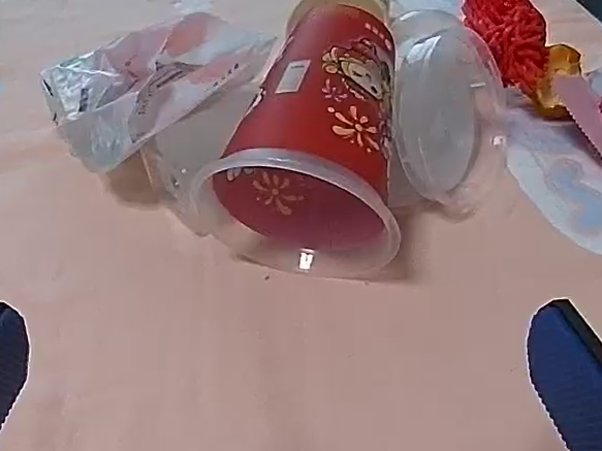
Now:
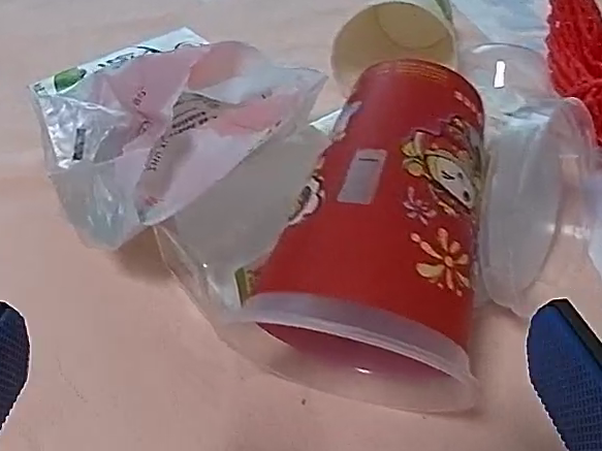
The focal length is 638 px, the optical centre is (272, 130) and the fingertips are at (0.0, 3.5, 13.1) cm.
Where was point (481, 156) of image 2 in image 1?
[391, 71]
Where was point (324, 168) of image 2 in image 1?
[267, 79]
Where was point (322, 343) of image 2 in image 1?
[280, 231]
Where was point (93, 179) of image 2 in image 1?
[95, 120]
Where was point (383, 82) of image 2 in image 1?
[312, 20]
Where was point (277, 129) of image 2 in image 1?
[237, 72]
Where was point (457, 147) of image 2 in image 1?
[366, 57]
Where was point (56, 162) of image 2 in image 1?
[65, 116]
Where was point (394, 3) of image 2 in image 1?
out of view
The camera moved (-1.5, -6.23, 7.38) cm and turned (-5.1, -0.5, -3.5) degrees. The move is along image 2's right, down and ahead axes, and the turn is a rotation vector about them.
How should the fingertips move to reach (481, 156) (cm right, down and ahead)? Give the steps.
In image 1: (391, 71)
Lens distortion: small
With the camera's turn undone = (391, 71) rotated by (5.1, 0.5, 3.5) degrees = (403, 21)
Parallax in y = 21 - 156 = -135 px
Pixels from centre = 21 - 130 = -109 px
Depth = (focal length * move down - pixels from centre * move ahead) / parallax = (638 * (-6.23) - (-109) * 7.38) / (-135) = (-3974.74 - (-804.42)) / (-135) = -3170.32 / (-135) = 23.5 cm
Right of the camera ≈ 8.0 cm
Down from the camera ≈ 1.0 cm
Offset = (right, down, depth) - fingertips = (8.0, 1.0, 23.5) - (0.0, 3.5, 13.1) = (8.0, -2.5, 10.4) cm
Would the fingertips close on that exact spot? no
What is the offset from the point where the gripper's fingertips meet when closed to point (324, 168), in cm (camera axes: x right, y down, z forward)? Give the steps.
In image 1: (267, 79)
Lens distortion: small
With the camera's turn undone = (267, 79) rotated by (5.1, 0.5, 3.5) degrees = (277, 21)
Parallax in y = 21 - 168 = -147 px
Pixels from centre = 21 - 130 = -109 px
Depth = (focal length * move down - pixels from centre * move ahead) / parallax = (638 * (-6.23) - (-109) * 7.38) / (-147) = (-3974.74 - (-804.42)) / (-147) = -3170.32 / (-147) = 21.6 cm
Right of the camera = (x - centre x) * depth / focal length = (324 - 272) * 21.6 / 638 = 1.8 cm
Down from the camera = (y - centre y) * depth / focal length = (168 - 130) * 21.6 / 638 = 1.3 cm
Offset = (right, down, depth) - fingertips = (1.8, 1.3, 21.6) - (0.0, 3.5, 13.1) = (1.8, -2.2, 8.5) cm
Would the fingertips close on that exact spot? no
